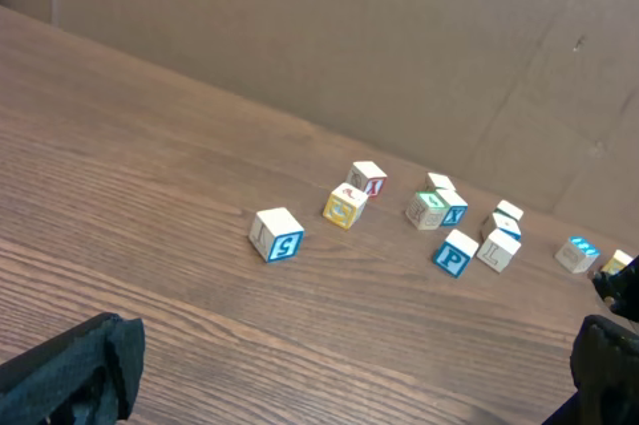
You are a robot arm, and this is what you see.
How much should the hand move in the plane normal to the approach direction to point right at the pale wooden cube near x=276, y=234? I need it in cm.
Go 5.0 centimeters to the left and 11.1 centimeters down.
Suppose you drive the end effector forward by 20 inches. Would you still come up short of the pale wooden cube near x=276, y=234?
No
